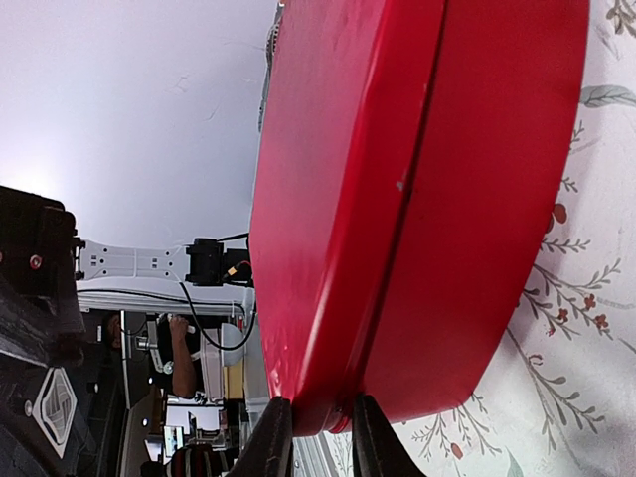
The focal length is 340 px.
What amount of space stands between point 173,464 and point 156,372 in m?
1.789

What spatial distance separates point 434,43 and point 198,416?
3.946 m

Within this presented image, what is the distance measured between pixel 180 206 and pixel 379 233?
0.787m

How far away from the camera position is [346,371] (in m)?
0.082

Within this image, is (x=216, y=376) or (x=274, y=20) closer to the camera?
(x=274, y=20)

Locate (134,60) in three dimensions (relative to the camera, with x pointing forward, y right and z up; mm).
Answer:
(599, -407, 388)

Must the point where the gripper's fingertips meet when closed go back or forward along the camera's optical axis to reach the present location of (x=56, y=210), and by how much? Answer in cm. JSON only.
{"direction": "forward", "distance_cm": 5.3}

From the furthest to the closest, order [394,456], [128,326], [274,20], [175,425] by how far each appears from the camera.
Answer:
1. [175,425]
2. [128,326]
3. [274,20]
4. [394,456]

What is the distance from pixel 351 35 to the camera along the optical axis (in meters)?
0.067

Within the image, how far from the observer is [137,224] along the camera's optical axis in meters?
0.755

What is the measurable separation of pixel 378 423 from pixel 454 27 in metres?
0.091

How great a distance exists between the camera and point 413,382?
94mm

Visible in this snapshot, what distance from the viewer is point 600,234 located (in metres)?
0.068

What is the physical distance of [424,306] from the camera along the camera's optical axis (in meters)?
0.082

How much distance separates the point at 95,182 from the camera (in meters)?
0.683

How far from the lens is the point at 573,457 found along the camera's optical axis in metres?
0.064

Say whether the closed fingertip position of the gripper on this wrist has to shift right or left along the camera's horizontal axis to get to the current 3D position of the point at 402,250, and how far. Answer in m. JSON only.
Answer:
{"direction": "right", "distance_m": 0.017}

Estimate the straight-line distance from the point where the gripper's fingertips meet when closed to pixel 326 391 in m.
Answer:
0.016

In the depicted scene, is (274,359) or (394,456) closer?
(394,456)

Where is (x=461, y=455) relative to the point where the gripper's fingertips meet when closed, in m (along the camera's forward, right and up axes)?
(0.015, 0.056, -0.036)

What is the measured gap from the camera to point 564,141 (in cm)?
7.5

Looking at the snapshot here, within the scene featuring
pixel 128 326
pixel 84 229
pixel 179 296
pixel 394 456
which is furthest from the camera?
pixel 128 326

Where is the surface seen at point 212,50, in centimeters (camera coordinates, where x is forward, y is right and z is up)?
(64.1, -23.6, 40.9)

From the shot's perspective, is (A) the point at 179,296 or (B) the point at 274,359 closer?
(B) the point at 274,359

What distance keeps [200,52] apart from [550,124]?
75.0 centimetres

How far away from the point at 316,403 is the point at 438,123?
0.076 m

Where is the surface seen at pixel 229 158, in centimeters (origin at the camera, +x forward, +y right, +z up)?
(75.6, -21.1, 18.2)
